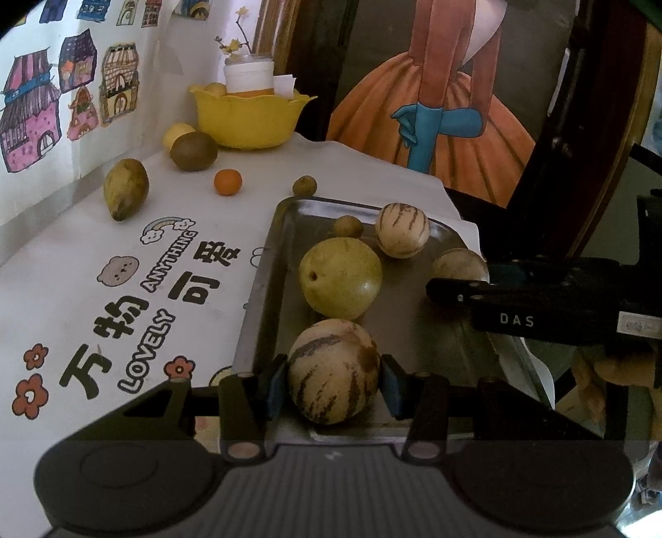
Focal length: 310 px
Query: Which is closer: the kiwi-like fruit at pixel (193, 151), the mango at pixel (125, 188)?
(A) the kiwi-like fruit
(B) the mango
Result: B
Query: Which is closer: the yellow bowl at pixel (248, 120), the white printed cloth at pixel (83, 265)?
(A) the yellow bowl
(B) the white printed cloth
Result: B
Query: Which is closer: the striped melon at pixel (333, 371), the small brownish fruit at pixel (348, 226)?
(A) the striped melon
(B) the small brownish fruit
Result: A
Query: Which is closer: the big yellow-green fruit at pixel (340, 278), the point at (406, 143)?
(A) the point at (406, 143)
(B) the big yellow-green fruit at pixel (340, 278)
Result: B
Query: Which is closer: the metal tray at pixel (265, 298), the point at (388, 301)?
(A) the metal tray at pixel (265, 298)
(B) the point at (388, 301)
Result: A
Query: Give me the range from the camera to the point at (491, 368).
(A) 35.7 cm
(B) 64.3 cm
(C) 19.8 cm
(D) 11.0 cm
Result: C
